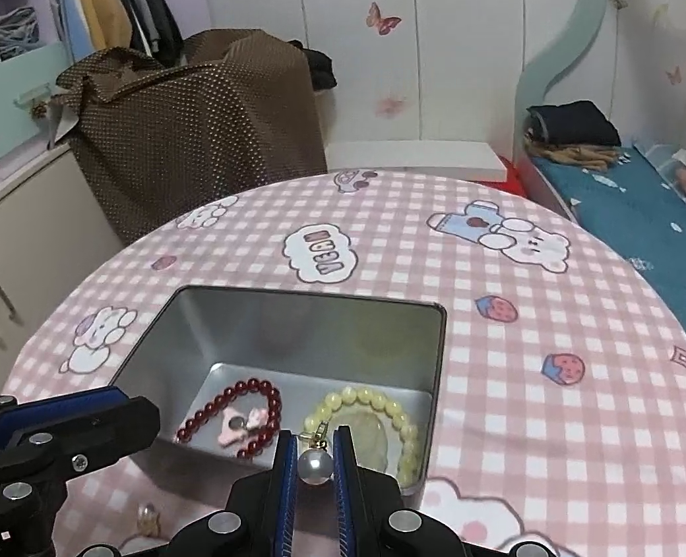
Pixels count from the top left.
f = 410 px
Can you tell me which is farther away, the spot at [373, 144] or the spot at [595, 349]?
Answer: The spot at [373, 144]
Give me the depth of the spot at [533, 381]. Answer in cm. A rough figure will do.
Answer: 23 centimeters
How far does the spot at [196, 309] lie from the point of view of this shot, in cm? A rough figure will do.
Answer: 23 centimeters
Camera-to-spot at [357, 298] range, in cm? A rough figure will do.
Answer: 20 centimeters
